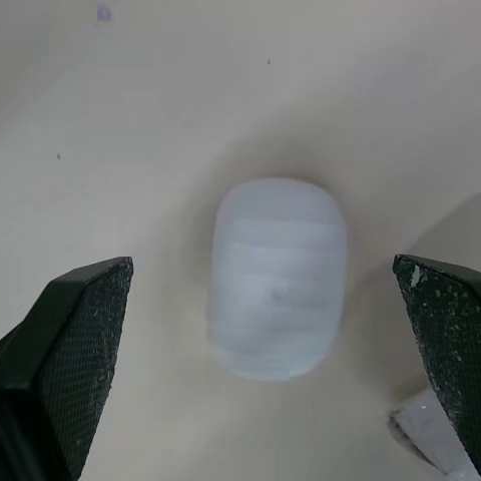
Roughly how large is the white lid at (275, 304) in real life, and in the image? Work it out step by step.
True span ≈ 6.2 cm
Opposite edges: (269, 381), (286, 178)
Apparent span = √((286 - 269)² + (381 - 178)²) = 204 px
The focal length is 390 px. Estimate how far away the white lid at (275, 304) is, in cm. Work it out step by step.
Distance = focal length × true span / apparent span = 390 × 6.2 / 204 = 11.9 cm
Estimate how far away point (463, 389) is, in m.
0.07
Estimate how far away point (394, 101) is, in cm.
11.7
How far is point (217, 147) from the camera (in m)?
0.12
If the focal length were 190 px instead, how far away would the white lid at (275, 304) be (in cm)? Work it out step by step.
Distance = focal length × true span / apparent span = 190 × 6.2 / 204 = 5.8 cm
